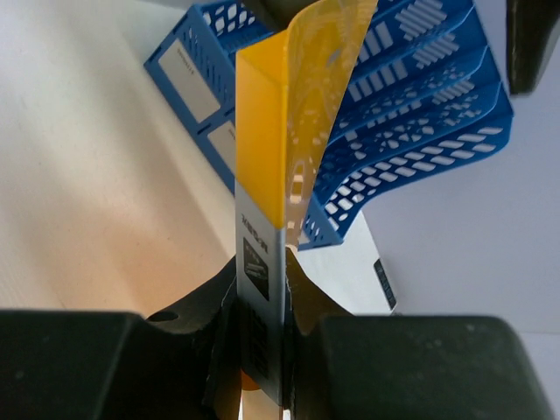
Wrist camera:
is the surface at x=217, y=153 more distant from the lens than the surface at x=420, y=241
no
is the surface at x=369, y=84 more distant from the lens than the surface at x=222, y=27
yes
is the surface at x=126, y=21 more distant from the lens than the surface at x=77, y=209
yes
